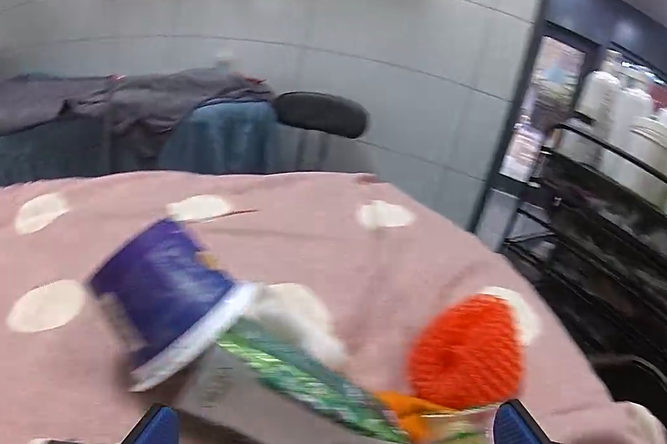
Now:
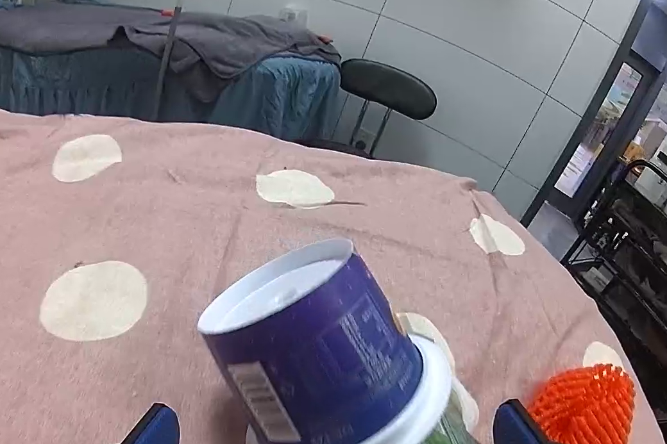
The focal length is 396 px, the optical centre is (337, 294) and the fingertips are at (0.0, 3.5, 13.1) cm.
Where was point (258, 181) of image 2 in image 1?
[172, 208]
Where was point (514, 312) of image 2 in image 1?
[396, 272]
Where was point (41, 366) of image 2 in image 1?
[10, 352]
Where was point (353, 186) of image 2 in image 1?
[251, 198]
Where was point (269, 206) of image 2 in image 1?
[178, 225]
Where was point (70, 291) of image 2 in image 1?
[32, 303]
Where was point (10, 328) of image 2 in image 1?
out of view
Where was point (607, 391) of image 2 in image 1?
[481, 318]
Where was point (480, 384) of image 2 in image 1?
[361, 337]
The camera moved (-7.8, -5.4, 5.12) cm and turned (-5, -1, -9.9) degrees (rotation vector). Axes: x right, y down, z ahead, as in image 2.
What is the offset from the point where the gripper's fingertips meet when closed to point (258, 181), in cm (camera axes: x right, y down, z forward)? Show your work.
Match in image 1: (172, 208)
Lens distortion: too large to triangulate
Depth ≈ 31.9 cm
Right of the camera ≈ -6.6 cm
Down from the camera ≈ -9.5 cm
From the fingertips = (right, down, depth) - fingertips = (-6.6, -9.5, 31.9) - (0.0, 3.5, 13.1) = (-6.6, -13.0, 18.8) cm
Between the fingers? no
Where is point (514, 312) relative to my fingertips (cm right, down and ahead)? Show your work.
Match in image 1: (396, 272)
Lens distortion: too large to triangulate
Depth ≈ 29.3 cm
Right of the camera ≈ 14.1 cm
Down from the camera ≈ 1.5 cm
From the fingertips = (right, down, depth) - fingertips = (14.1, 1.5, 29.3) - (0.0, 3.5, 13.1) = (14.1, -2.0, 16.2) cm
Between the fingers? no
